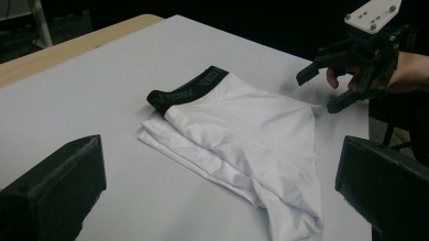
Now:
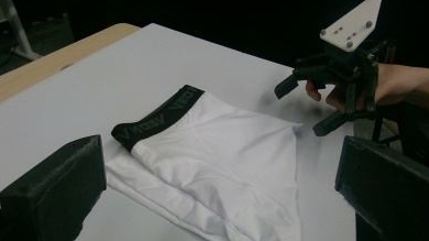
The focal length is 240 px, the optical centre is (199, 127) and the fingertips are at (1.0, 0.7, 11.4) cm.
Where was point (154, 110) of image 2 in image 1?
[184, 85]
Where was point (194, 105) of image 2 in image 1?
[219, 83]
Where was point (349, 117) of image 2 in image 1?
[360, 96]
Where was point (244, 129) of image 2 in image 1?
[266, 106]
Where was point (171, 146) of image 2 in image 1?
[200, 114]
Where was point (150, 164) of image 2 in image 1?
[181, 127]
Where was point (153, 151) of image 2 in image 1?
[185, 116]
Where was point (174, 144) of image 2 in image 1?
[203, 112]
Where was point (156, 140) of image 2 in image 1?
[187, 107]
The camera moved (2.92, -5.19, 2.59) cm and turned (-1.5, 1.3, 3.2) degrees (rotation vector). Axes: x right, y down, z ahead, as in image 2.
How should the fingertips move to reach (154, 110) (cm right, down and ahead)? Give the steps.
Same point in image 1: (184, 85)
Lens distortion: small
Corrected for the turn = (184, 85) rotated by (1.5, -1.3, -3.2) degrees = (176, 79)
Shift in y = 79 - 110 = -31 px
Pixels from centre = 79 - 127 = -48 px
Depth = (focal length * move down - pixels from centre * move ahead) / shift = (240 * (-5.19) - (-48) * 2.59) / (-31) = (-1245.6 - (-124.32)) / (-31) = -1121.28 / (-31) = 36.2 cm
Right of the camera = (x - centre x) * depth / focal length = (154 - 199) * 36.2 / 240 = -6.8 cm
Down from the camera = (y - centre y) * depth / focal length = (110 - 127) * 36.2 / 240 = -2.6 cm
Offset = (right, down, depth) - fingertips = (-6.8, -2.6, 36.2) - (1.0, 0.7, 11.4) = (-7.8, -3.3, 24.8) cm
Between the fingers? no
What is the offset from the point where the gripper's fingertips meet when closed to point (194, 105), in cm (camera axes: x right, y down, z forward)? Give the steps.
Same point in image 1: (219, 83)
Lens distortion: small
Corrected for the turn = (219, 83) rotated by (1.5, -1.3, -3.2) degrees = (211, 76)
Shift in y = 76 - 105 = -29 px
Pixels from centre = 76 - 127 = -51 px
Depth = (focal length * move down - pixels from centre * move ahead) / shift = (240 * (-5.19) - (-51) * 2.59) / (-29) = (-1245.6 - (-132.09)) / (-29) = -1113.51 / (-29) = 38.4 cm
Right of the camera ≈ -0.8 cm
Down from the camera ≈ -3.7 cm
Offset = (right, down, depth) - fingertips = (-0.8, -3.7, 38.4) - (1.0, 0.7, 11.4) = (-1.8, -4.4, 27.0) cm
Between the fingers? no
